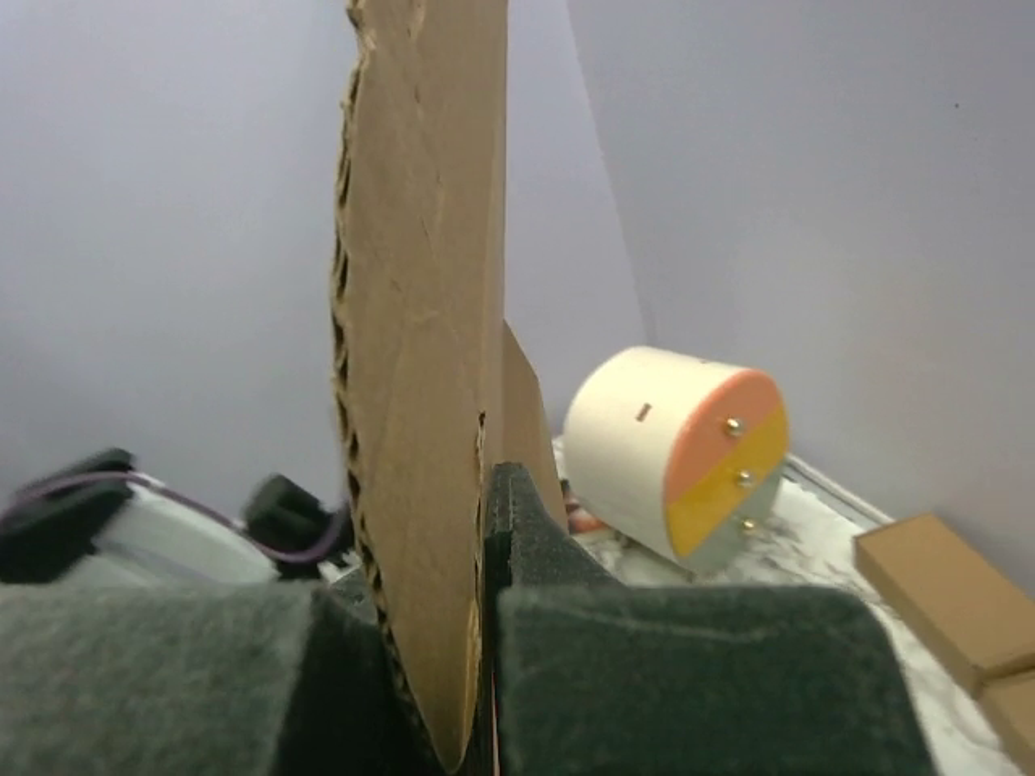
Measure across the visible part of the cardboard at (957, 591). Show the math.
Actual span: about 10.4 cm
Opposite edges: (913, 630), (989, 564)
Span in pixels = sqrt((989 - 913)^2 + (630 - 564)^2) = 101 px
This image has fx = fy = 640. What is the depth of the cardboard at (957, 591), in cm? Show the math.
Distance from the camera = focal length * actual span / span in pixels = 640 * 10.4 / 101 = 65.9 cm
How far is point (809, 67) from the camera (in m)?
0.619
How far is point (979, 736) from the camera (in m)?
0.570
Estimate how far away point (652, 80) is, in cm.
83.5
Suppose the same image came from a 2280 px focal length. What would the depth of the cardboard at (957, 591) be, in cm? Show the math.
Distance from the camera = focal length * actual span / span in pixels = 2280 * 10.4 / 101 = 234.8 cm
